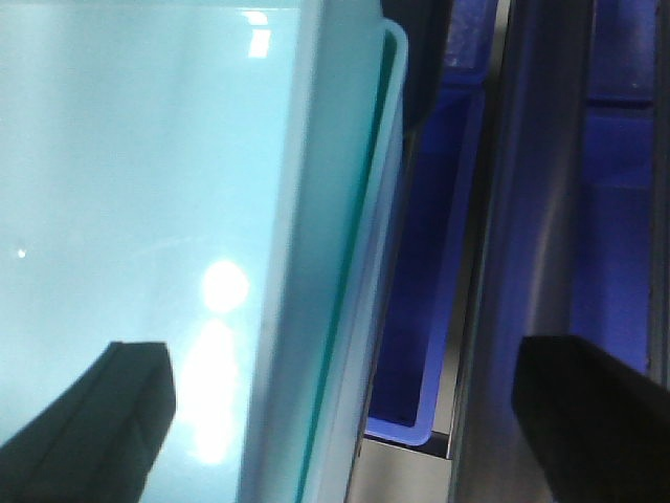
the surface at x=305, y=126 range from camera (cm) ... 11
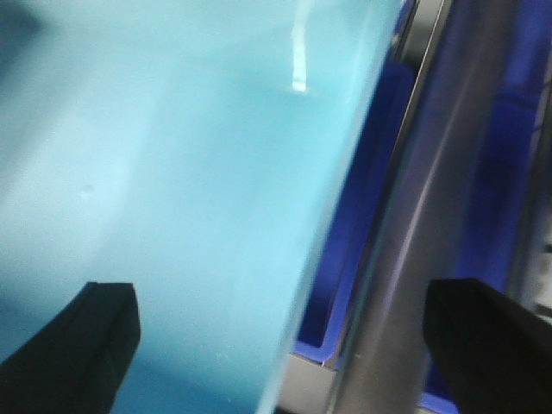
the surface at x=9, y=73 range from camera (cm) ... 28
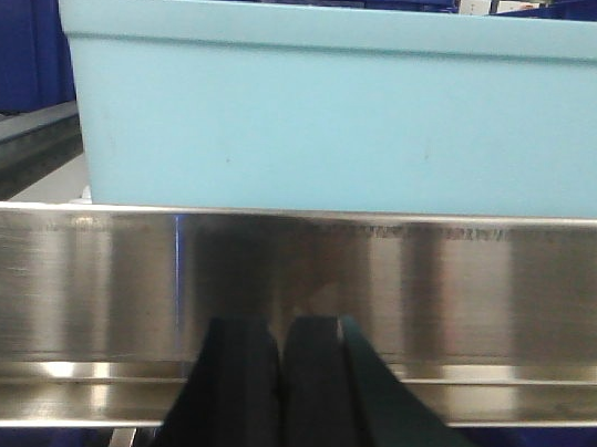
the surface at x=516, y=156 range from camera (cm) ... 25
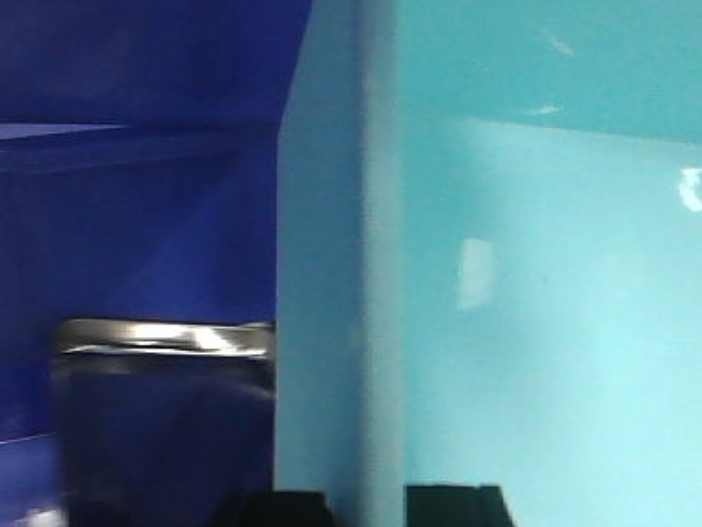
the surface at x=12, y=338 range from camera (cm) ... 59
